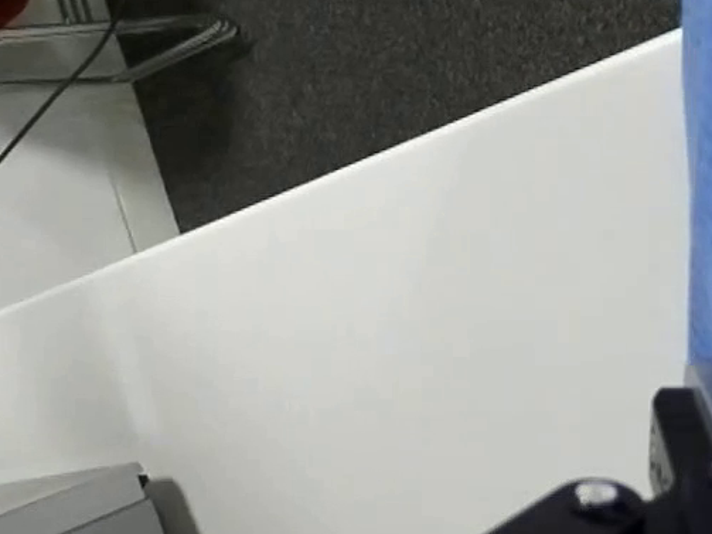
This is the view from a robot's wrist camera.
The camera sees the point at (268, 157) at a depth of 199 cm.
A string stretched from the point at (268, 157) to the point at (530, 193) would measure 161 cm.
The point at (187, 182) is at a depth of 221 cm.
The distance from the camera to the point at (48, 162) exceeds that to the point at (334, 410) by 167 cm.
